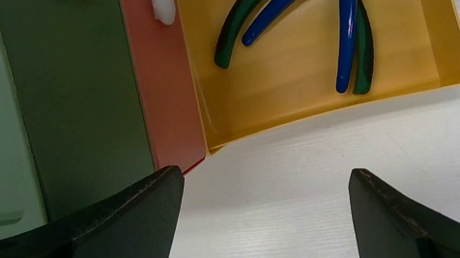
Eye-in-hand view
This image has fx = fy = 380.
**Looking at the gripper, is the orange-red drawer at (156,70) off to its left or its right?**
I'm going with left.

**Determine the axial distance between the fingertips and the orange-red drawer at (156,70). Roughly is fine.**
That'd be 7 cm.

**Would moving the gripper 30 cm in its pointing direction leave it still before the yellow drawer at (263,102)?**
no

